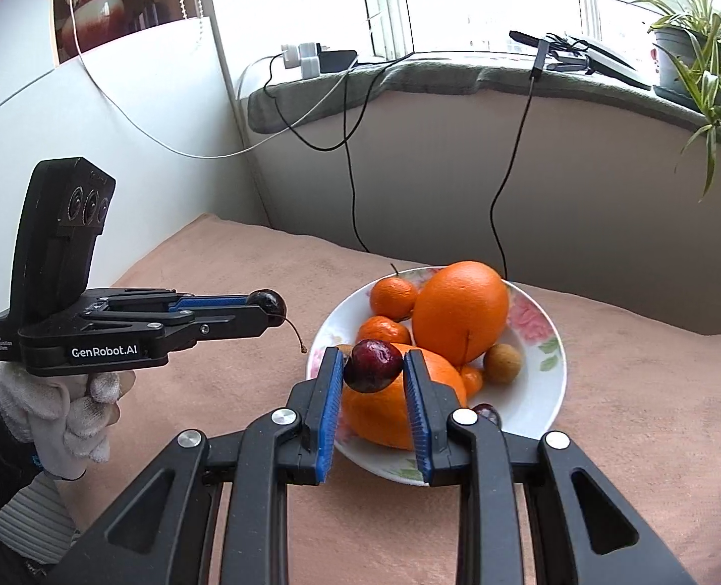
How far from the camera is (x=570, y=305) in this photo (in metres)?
0.24

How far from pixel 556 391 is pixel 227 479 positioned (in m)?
0.19

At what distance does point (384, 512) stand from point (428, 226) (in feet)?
1.26

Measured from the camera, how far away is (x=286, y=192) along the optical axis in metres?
0.58

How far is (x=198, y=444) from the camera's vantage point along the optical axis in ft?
0.21

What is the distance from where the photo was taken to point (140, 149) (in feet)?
1.25

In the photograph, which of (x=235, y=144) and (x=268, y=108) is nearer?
(x=268, y=108)

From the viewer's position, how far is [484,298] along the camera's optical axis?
0.613ft

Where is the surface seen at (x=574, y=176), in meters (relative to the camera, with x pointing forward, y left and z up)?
(0.286, -0.254, 0.136)

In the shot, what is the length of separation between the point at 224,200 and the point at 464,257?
47.3 centimetres

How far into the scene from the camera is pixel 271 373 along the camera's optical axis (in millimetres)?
253

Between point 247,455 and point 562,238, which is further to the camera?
point 562,238

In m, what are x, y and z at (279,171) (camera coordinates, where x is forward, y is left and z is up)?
(0.555, 0.158, 0.233)

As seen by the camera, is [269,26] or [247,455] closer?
[247,455]

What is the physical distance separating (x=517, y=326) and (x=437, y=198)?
0.824 feet

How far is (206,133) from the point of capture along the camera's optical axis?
1.586 feet

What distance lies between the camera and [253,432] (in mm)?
71

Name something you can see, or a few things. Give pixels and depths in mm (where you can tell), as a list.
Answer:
- white floral bowl (544, 380): 175 mm
- dark cherry (486, 411)
- brown longan (503, 363): 188 mm
- red cherry (373, 366): 116 mm
